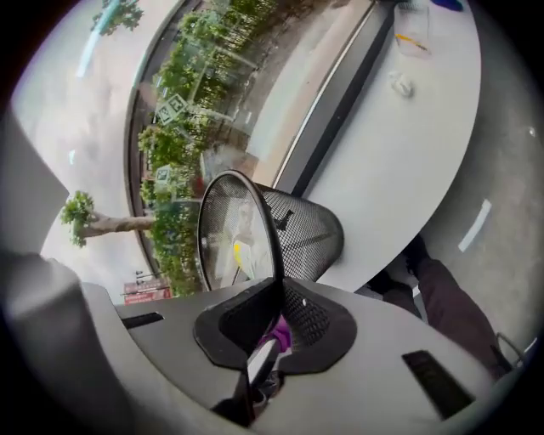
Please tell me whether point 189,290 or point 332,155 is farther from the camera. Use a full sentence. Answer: Of point 189,290 and point 332,155, the more remote from the camera is point 189,290.
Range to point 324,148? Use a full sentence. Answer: The camera's distance to point 324,148 comes out to 12.5 inches.
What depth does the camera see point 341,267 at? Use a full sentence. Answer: In camera coordinates, point 341,267 has a depth of 11.7 inches.
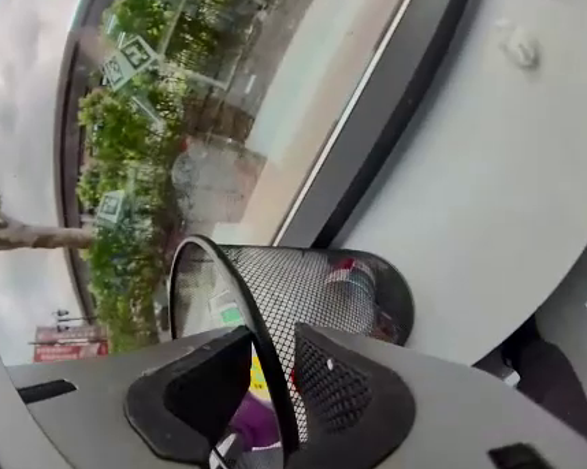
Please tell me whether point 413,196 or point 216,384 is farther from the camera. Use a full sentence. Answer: Of point 413,196 and point 216,384, the more remote from the camera is point 413,196.
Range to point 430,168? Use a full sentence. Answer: The camera's distance to point 430,168 comes out to 10.7 inches.
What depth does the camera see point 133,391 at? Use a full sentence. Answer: In camera coordinates, point 133,391 has a depth of 1.7 inches.
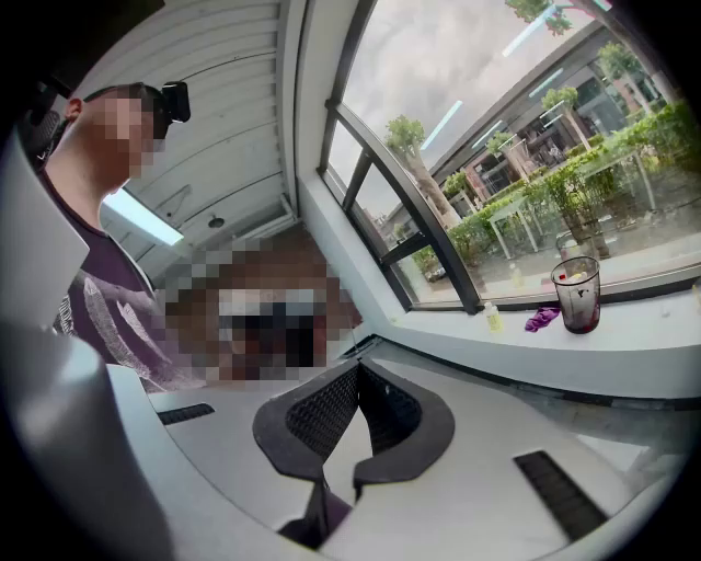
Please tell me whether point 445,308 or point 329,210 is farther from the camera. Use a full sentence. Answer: Of point 445,308 and point 329,210, the more remote from the camera is point 329,210.
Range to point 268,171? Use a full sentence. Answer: The camera's distance to point 268,171 comes out to 64.3 inches.
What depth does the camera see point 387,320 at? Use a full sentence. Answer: In camera coordinates, point 387,320 has a depth of 67.7 inches.
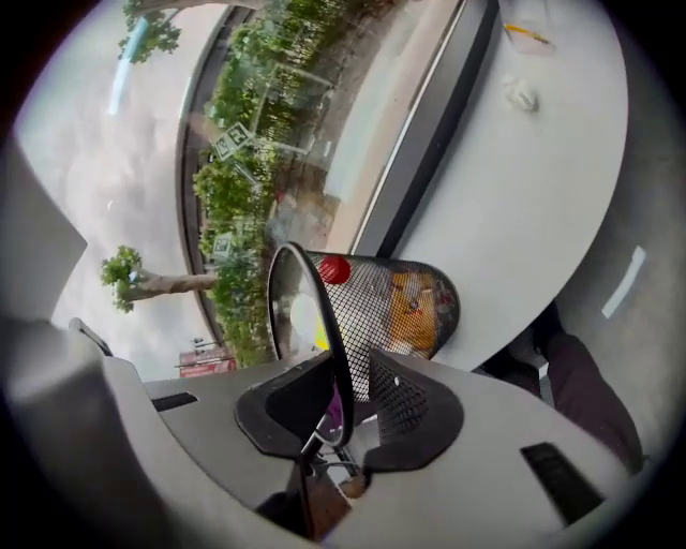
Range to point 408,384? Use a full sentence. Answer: The camera's distance to point 408,384 comes out to 2.6 inches.
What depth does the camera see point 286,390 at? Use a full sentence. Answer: In camera coordinates, point 286,390 has a depth of 2.6 inches.
